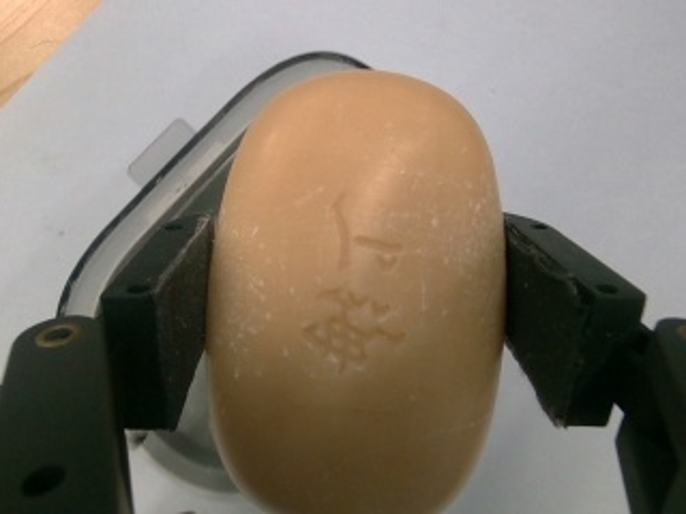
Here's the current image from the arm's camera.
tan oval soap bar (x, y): 354,290
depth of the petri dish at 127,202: No petri dish in view
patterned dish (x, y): Not in frame
